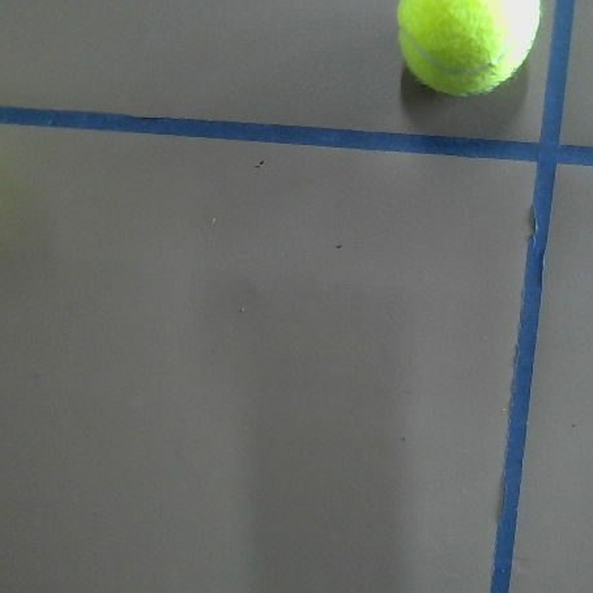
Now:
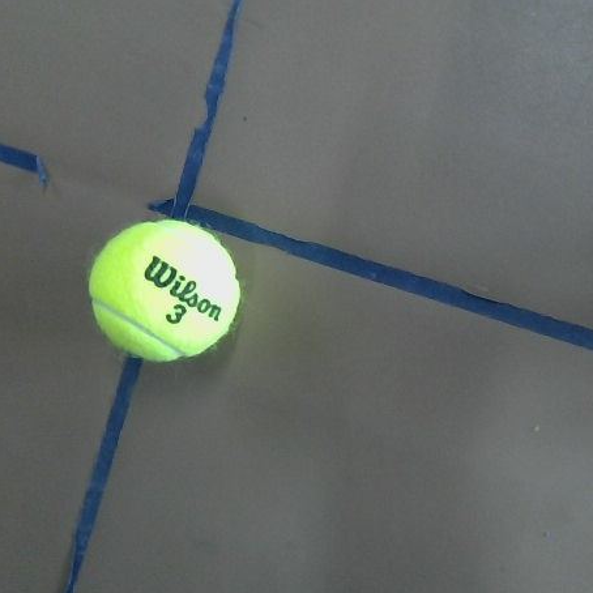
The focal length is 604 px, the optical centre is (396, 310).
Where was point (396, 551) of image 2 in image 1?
[124, 359]
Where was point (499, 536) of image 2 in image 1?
[205, 322]
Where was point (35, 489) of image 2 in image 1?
out of view
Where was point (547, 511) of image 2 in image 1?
[239, 290]
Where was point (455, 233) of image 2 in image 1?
[108, 67]
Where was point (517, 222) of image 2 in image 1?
[157, 44]
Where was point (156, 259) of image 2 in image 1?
out of view
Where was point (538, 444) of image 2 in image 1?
[219, 234]
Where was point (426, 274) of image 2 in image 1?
[93, 109]
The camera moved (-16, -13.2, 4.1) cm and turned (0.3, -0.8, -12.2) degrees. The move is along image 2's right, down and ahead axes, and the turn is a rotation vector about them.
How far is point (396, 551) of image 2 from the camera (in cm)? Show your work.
Match in image 1: (124, 359)
Lens distortion: small
Corrected for the turn = (124, 359) rotated by (-0.3, 0.8, 12.2) degrees = (129, 304)
Disparity in x = 129 − 396 = -267 px
Pixels from centre = 129 − 396 = -267 px
Depth = (focal length × move right − pixels from centre × move ahead) / disparity = (604 × (-16) − (-267) × 4.1) / (-267) = (-9664 − (-1094.7)) / (-267) = -8569.3 / (-267) = 32.1 cm
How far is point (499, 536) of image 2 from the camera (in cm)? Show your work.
Match in image 1: (205, 322)
Lens distortion: small
Corrected for the turn = (205, 322) rotated by (-0.3, 0.8, 12.2) degrees = (216, 286)
Disparity in x = 216 − 499 = -283 px
Pixels from centre = 216 − 396 = -180 px
Depth = (focal length × move right − pixels from centre × move ahead) / disparity = (604 × (-16) − (-180) × 4.1) / (-283) = (-9664 − (-738)) / (-283) = -8926 / (-283) = 31.5 cm
